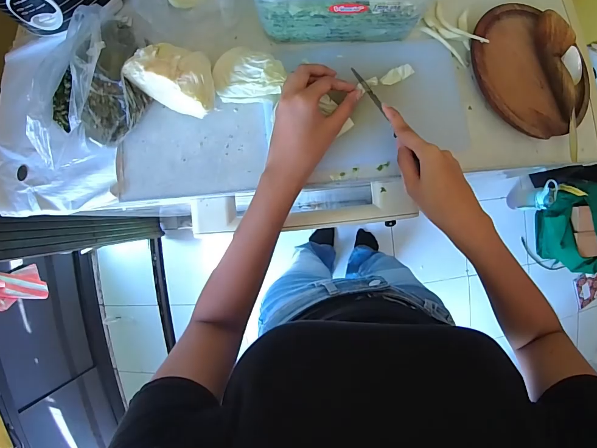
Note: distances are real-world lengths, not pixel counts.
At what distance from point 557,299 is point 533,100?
1343 mm

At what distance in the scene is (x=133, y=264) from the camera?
1357mm

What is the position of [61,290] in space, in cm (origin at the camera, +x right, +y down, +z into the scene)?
(-98.3, 29.6, 130.8)

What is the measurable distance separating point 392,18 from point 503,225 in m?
1.272

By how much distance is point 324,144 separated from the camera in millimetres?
384

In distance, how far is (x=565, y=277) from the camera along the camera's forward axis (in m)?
1.315

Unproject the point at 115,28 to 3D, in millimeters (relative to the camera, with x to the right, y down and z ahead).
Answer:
(-239, -236, 384)

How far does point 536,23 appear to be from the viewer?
1.239 ft

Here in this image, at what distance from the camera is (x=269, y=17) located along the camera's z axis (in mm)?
358

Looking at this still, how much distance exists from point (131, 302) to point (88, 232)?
0.568 m

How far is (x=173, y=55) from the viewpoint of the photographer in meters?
0.358

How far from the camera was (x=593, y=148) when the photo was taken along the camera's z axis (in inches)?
16.24

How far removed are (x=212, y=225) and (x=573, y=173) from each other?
1.431 metres

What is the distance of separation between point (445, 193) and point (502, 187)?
1.242 meters

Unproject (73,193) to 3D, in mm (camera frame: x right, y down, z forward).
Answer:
(-296, -31, 425)

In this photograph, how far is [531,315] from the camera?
337 millimetres

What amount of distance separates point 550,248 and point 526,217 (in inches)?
6.50

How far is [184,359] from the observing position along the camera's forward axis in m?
0.332
